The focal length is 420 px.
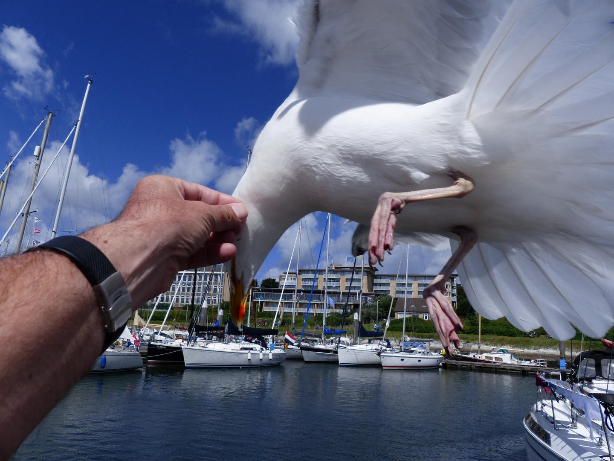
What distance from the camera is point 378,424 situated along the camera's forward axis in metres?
13.8

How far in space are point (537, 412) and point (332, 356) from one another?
1930cm

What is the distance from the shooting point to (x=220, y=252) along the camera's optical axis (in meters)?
1.96

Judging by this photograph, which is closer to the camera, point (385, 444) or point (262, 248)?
point (262, 248)

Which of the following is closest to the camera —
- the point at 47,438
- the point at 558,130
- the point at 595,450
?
the point at 558,130

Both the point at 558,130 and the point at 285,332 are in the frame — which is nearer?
the point at 558,130

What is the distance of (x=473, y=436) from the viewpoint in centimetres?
1343

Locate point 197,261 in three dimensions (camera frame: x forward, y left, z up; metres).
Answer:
(1.96, 0.52, -0.15)

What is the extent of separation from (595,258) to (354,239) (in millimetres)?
1476

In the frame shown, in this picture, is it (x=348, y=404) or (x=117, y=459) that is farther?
(x=348, y=404)

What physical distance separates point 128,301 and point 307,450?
38.7 ft

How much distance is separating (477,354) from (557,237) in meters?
30.0

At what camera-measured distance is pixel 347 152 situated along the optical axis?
6.29 feet

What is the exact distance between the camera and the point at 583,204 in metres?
2.04

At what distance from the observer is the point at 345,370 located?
25.2 m

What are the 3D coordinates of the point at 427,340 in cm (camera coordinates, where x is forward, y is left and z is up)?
(3222, -938, -855)

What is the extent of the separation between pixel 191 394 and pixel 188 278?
549 inches

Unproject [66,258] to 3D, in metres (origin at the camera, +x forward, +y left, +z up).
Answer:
(0.96, 0.56, -0.07)

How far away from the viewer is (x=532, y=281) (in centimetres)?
253

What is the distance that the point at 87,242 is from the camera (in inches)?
40.0

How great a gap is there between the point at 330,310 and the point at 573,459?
39.5 meters

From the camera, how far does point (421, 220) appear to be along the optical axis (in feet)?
6.84

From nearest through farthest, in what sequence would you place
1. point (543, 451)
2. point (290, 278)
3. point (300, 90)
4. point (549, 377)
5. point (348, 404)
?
1. point (300, 90)
2. point (543, 451)
3. point (348, 404)
4. point (549, 377)
5. point (290, 278)
